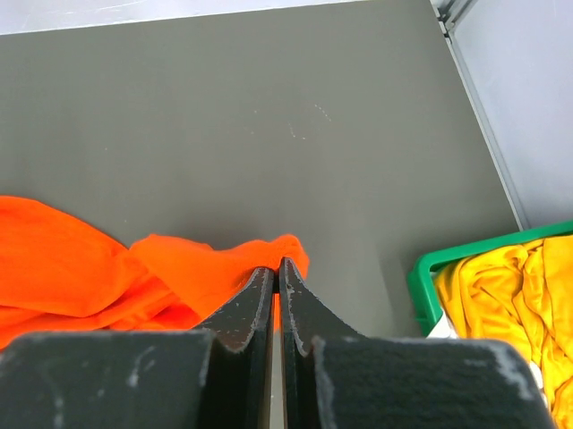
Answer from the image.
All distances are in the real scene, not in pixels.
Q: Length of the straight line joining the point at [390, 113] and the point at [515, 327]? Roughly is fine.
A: About 282 mm.
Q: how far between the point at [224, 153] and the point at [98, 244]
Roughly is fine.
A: About 167 mm.
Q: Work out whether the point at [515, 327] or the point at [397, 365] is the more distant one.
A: The point at [515, 327].
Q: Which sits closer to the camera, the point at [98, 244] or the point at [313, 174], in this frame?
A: The point at [98, 244].
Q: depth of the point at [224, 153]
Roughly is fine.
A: About 409 mm.
